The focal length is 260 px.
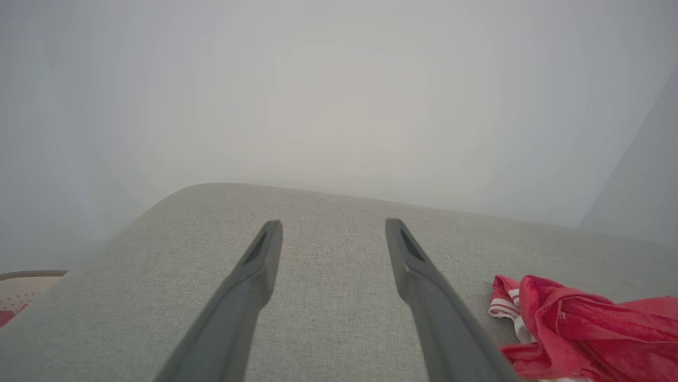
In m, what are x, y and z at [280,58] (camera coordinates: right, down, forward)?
(-0.106, -0.236, 0.490)

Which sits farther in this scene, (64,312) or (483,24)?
(483,24)

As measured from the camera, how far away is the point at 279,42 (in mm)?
477

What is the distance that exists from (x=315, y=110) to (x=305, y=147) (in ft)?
0.276

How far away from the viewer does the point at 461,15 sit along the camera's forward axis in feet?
1.495

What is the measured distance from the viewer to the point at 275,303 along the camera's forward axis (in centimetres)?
24.5

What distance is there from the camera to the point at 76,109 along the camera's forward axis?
53.4 centimetres

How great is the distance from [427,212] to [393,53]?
0.302m

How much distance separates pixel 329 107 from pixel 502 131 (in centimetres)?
37.6

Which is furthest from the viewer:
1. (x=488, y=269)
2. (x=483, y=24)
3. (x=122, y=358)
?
(x=483, y=24)

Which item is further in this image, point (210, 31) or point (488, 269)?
point (210, 31)

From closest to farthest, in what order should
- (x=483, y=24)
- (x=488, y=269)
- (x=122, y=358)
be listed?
(x=122, y=358)
(x=488, y=269)
(x=483, y=24)

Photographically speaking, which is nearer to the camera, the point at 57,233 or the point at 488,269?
the point at 488,269

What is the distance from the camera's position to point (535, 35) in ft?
1.536

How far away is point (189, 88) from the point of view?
51.5cm

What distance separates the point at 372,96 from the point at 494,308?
41.2 cm

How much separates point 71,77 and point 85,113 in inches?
2.94

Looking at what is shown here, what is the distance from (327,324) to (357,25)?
473mm

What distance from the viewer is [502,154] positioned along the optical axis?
578mm

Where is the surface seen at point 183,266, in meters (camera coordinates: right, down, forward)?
(-0.167, 0.090, 0.279)

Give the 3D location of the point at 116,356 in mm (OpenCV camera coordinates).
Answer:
(-171, 134, 192)

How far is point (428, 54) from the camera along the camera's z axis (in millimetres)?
486

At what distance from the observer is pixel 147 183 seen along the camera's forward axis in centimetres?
61.8
